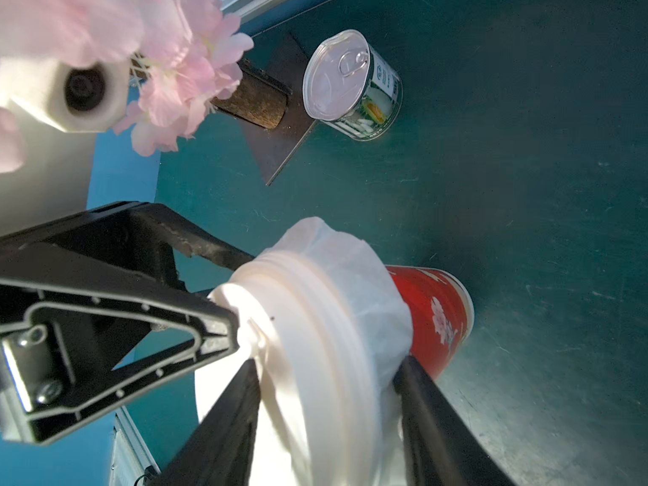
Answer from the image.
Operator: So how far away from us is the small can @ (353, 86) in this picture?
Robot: Somewhere near 24.4 cm.
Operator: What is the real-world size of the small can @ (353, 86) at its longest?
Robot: It measures roughly 9.6 cm.
